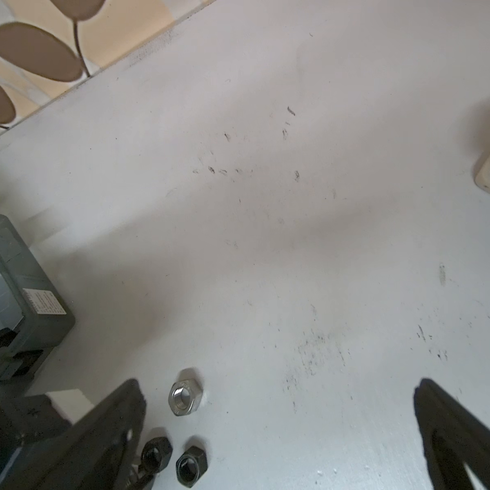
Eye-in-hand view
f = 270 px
A hand reaching in from which edge of the photo is less likely to knock the black nut near x=156, y=451, left or right?
a. left
b. right
b. right
From the camera's view, to sweep the silver nut near x=186, y=392 away from the gripper, do you sweep to the right?
a. yes
b. no
b. no
Suppose a hand presses on the camera-view left side of the silver nut near x=186, y=392 and shoves it sideways; will the silver nut near x=186, y=392 go away from the gripper or toward the gripper?
a. toward the gripper
b. away from the gripper
a. toward the gripper
Relative to the gripper, which way, left or right in the camera view, is the black nut near x=156, y=451's sideways misalignment?
a. right
b. left
b. left
